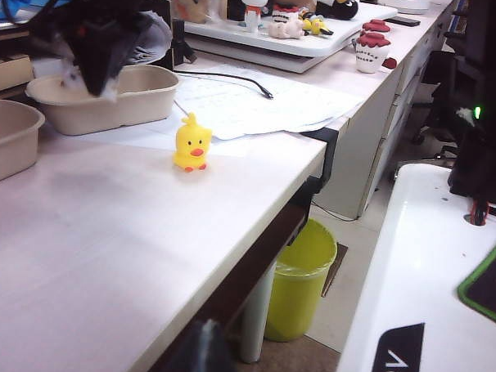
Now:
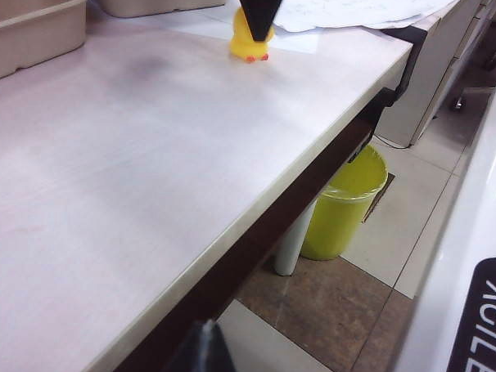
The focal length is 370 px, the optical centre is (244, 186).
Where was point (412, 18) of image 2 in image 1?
[325, 121]
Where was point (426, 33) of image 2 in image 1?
[338, 132]
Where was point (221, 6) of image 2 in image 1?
[163, 119]
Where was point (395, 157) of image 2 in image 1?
[346, 229]
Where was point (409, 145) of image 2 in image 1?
[357, 217]
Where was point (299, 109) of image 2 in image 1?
[230, 208]
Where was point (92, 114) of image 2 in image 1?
[40, 228]
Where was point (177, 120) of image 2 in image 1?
[120, 227]
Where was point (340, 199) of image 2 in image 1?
[294, 277]
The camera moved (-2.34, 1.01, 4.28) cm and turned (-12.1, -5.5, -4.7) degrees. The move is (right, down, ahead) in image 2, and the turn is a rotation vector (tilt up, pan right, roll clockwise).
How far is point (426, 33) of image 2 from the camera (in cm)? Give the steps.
In image 1: (338, 132)
Lens distortion: small
With the camera's turn undone = (338, 132) rotated by (12.1, 5.5, 4.7) degrees = (391, 56)
Disparity in x = 391 - 426 = -35 px
Pixels from centre = 391 - 244 = 147 px
Depth = (focal length * move right - pixels from centre * move ahead) / disparity = (370 * (-2.34) - 147 * 4.28) / (-35) = (-865.8 - 629.16) / (-35) = -1494.96 / (-35) = 42.7 cm
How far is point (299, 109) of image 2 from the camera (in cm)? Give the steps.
In image 1: (230, 208)
Lens distortion: small
With the camera's turn undone = (230, 208) rotated by (12.1, 5.5, 4.7) degrees = (267, 130)
Disparity in x = 267 - 299 = -32 px
Pixels from centre = 267 - 244 = 23 px
Depth = (focal length * move right - pixels from centre * move ahead) / disparity = (370 * (-2.34) - 23 * 4.28) / (-32) = (-865.8 - 98.44) / (-32) = -964.24 / (-32) = 30.1 cm
